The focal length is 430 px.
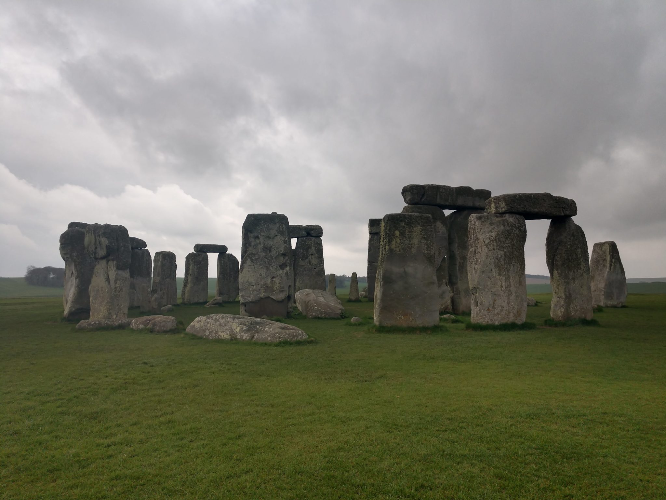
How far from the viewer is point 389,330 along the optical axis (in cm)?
1026

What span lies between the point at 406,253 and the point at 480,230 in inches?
76.4

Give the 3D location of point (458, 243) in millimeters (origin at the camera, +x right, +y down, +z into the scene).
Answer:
(4497, -216, 15383)

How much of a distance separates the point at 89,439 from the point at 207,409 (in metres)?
1.16

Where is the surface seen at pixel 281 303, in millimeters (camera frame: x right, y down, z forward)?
(-1708, 1795, 14266)

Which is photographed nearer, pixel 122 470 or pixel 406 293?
pixel 122 470

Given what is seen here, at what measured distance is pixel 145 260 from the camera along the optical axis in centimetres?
1878

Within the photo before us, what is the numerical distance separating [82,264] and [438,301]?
37.3ft

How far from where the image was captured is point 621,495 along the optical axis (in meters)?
2.97

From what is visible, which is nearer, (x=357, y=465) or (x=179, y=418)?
(x=357, y=465)

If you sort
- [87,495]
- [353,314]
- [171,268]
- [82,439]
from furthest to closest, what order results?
[171,268] > [353,314] > [82,439] > [87,495]

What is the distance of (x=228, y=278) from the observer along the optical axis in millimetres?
22500

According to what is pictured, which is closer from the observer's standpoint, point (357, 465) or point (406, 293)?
point (357, 465)

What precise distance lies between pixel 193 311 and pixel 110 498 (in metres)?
14.7

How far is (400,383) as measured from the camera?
5762 millimetres

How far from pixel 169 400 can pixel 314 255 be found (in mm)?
16216

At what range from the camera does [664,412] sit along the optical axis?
4.46 m

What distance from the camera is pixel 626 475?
3211mm

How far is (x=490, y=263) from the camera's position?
10.3m

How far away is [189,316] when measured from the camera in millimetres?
15438

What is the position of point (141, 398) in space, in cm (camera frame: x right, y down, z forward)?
(-233, 181, 521)

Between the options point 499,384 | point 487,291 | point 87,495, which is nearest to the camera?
point 87,495

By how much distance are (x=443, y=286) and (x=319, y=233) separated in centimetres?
815
